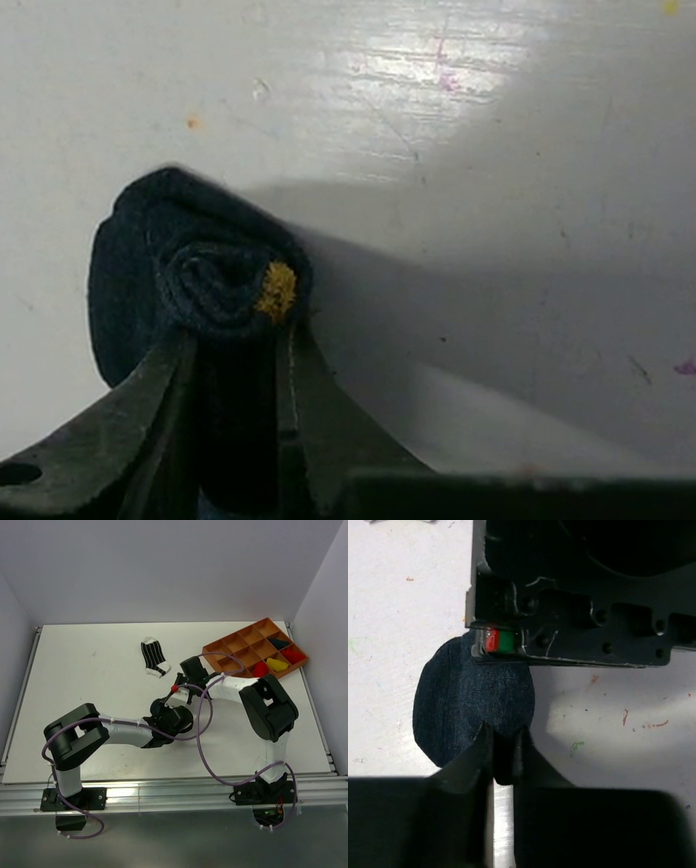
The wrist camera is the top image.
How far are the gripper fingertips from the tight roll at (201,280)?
The tight roll at (201,280) lies roughly 14 millimetres from the fingertips.
